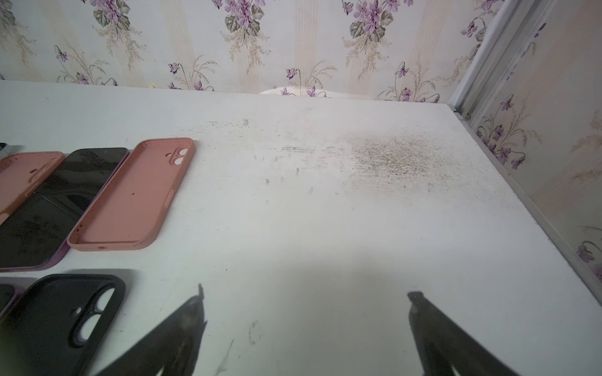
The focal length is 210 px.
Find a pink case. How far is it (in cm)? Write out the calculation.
Location: (122, 220)
Opposite edges: (102, 249), (184, 137)
Apparent span = √((184 - 102)² + (249 - 137)²) = 139 px
Actual span ≈ 15.6 cm
Depth = focal length · actual span / apparent span = 210 · 15.6 / 139 = 23.6 cm
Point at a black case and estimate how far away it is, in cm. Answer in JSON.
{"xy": [63, 354], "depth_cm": 14.2}
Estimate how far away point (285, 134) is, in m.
0.319
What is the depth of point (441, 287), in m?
0.178
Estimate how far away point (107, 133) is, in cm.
31.2
